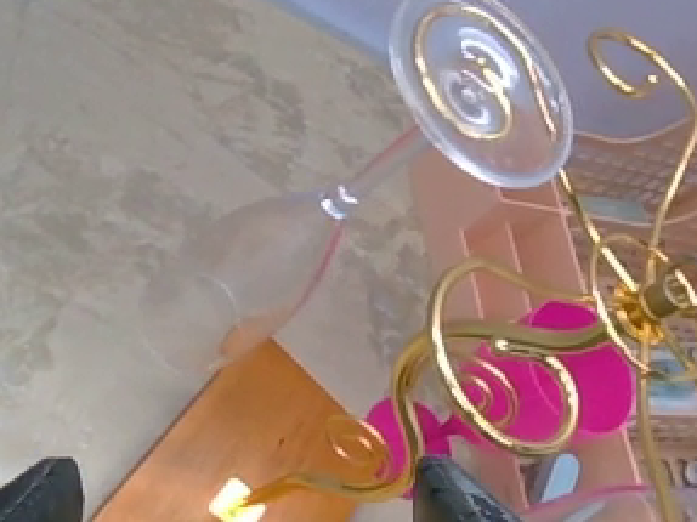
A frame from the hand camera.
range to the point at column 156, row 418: 0.56m
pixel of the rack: column 627, row 309
